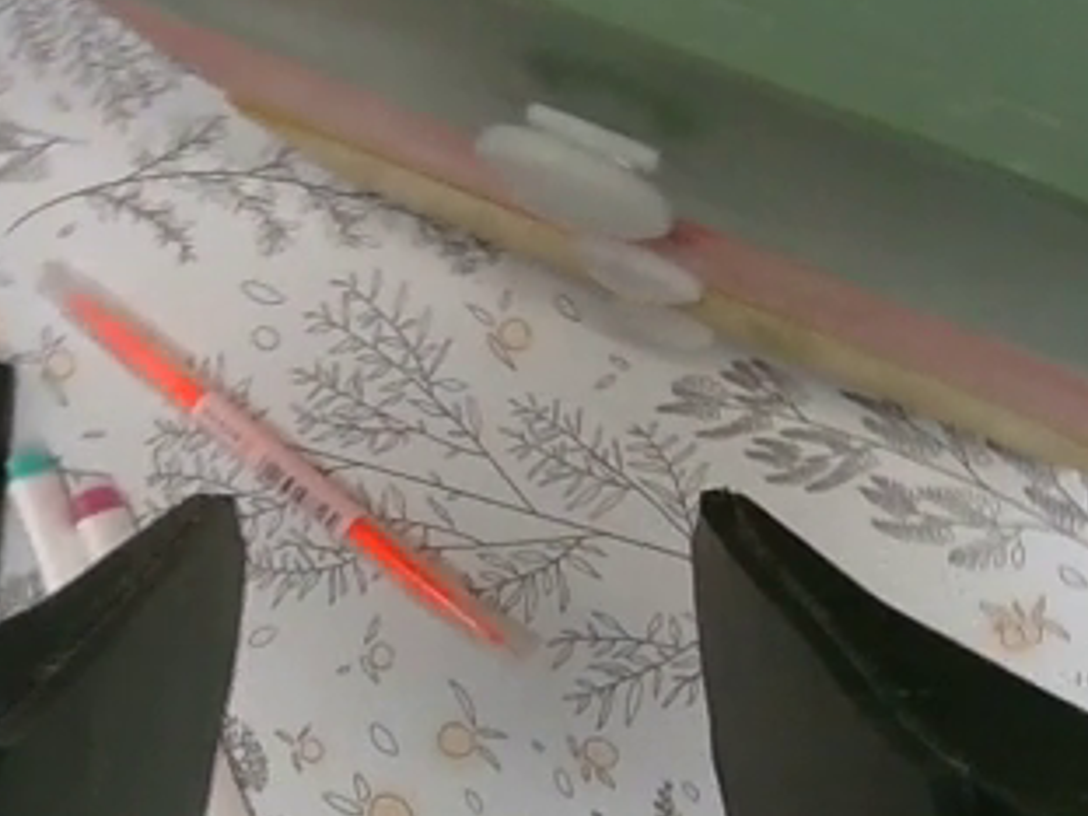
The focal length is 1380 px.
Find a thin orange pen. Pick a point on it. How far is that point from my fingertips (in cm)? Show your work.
Where the fingertips would meet: pixel (464, 529), depth: about 14.9 cm
Thin orange pen: pixel (285, 474), depth: about 32.9 cm
Forward = object depth - fingertip depth = 32.9 - 14.9 = 18.0 cm
Right of the fingertips: about -4.4 cm
Down from the fingertips: about 1.0 cm
Distance = sqrt(forward^2 + right^2 + down^2) = sqrt(18.0^2 + (-4.4)^2 + 1.0^2) = 18.6 cm
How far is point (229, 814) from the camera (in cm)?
32.6
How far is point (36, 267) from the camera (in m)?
0.355
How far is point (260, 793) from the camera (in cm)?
33.2
